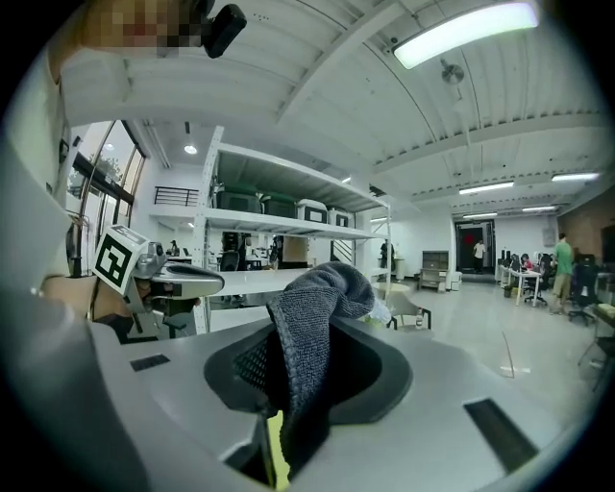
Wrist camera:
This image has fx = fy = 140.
**Between pixel (x=407, y=221) and pixel (x=278, y=206), what's the distance? Measure in m.**
Roughly 4.95 meters

**Depth of pixel (x=428, y=315) from the viewer? Measure in m.**
Roughly 1.16 meters

**Which one's further back, pixel (x=414, y=130) or pixel (x=441, y=254)?**
Pixel (x=441, y=254)

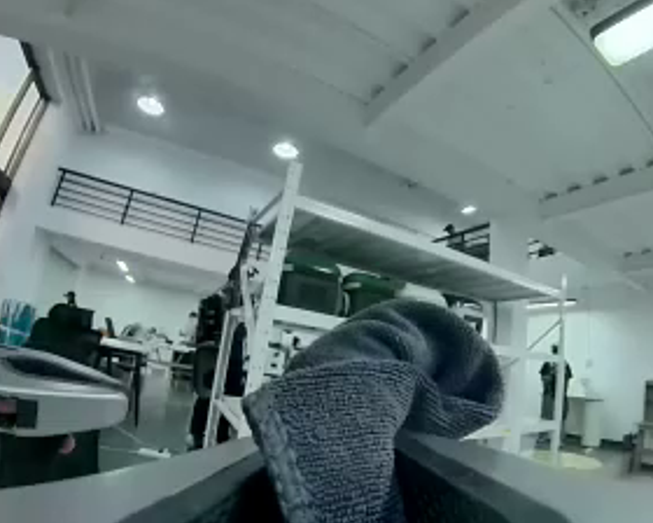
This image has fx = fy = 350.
**Between pixel (x=600, y=300) and pixel (x=614, y=22), what's the distance? Measure in m.**
Roughly 4.98 meters

**Depth of pixel (x=350, y=197) from the viewer? Measure in m.**
Roughly 5.43 meters

**Which one's further back, pixel (x=467, y=150) or pixel (x=614, y=22)?**
Pixel (x=467, y=150)

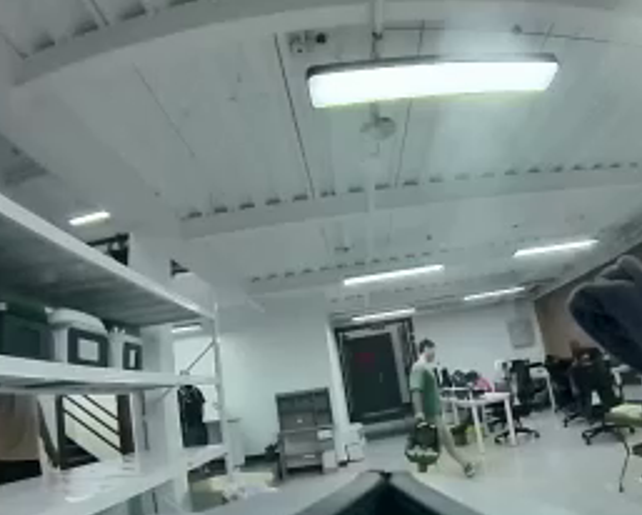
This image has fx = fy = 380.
**Between pixel (x=216, y=63) and pixel (x=565, y=121), what's the distance? Measure in m.**
Roughly 2.40 meters

**Depth of pixel (x=565, y=121) from the viewer? Measure in m.**
Roughly 2.40 meters

**Which one's further back, pixel (x=63, y=316) or pixel (x=216, y=63)?**
Pixel (x=216, y=63)

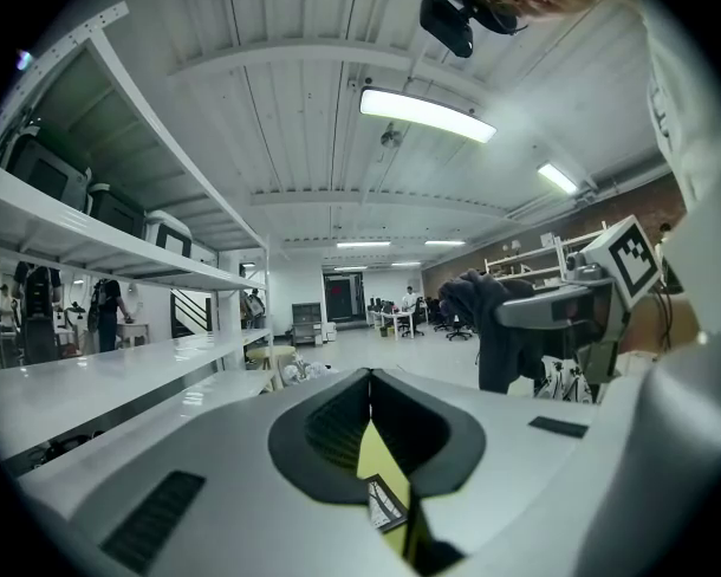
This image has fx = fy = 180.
**Between pixel (x=388, y=316) and pixel (x=440, y=348), what's the distance? Measure in m.**
Roughly 1.77 meters

**Depth of pixel (x=440, y=348) from the viewer? Measure in m.**
Roughly 3.54 meters

**Which one's further back, pixel (x=506, y=205) or pixel (x=307, y=292)?**
Pixel (x=307, y=292)

